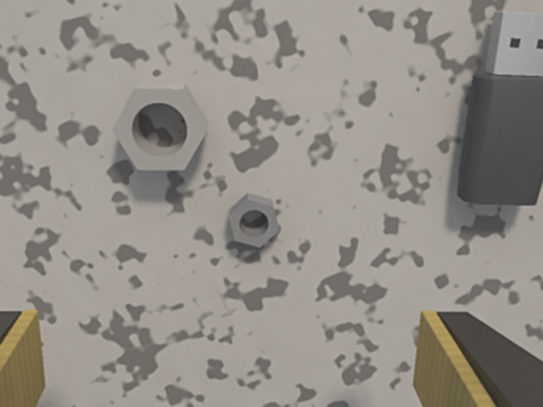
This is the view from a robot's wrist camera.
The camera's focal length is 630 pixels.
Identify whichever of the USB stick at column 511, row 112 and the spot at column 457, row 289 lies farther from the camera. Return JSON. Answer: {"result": "spot at column 457, row 289"}
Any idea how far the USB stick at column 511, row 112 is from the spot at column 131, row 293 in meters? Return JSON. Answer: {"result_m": 0.089}
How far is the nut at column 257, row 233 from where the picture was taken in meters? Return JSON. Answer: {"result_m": 0.135}
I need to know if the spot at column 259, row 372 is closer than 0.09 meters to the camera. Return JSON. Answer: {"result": false}
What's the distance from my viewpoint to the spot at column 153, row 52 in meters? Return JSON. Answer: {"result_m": 0.125}
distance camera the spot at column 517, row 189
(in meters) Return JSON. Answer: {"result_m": 0.130}
